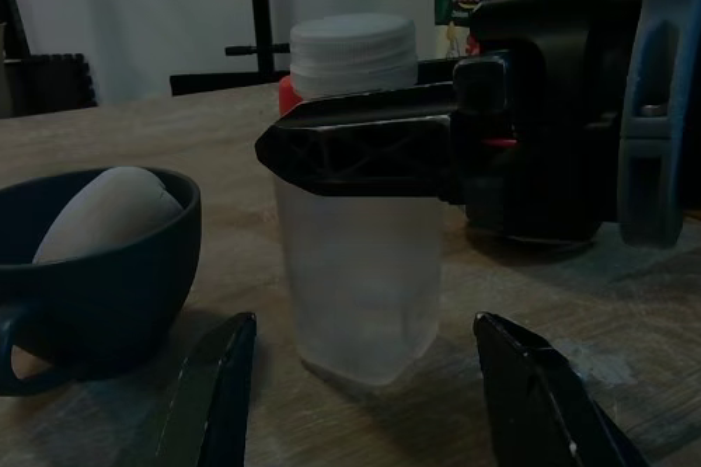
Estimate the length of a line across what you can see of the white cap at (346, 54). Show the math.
Actual span ≈ 3.5 cm
Edges: (292, 61), (414, 46)
Apparent span = √((414 - 292)² + (61 - 46)²) = 123 px
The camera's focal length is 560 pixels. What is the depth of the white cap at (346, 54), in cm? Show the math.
Depth = focal length · actual span / apparent span = 560 · 3.5 / 123 = 15.9 cm
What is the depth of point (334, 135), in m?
0.143
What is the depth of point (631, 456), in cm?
7.0
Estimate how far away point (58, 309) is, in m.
0.183
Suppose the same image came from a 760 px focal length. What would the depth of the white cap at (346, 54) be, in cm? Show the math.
Depth = focal length · actual span / apparent span = 760 · 3.5 / 123 = 21.6 cm
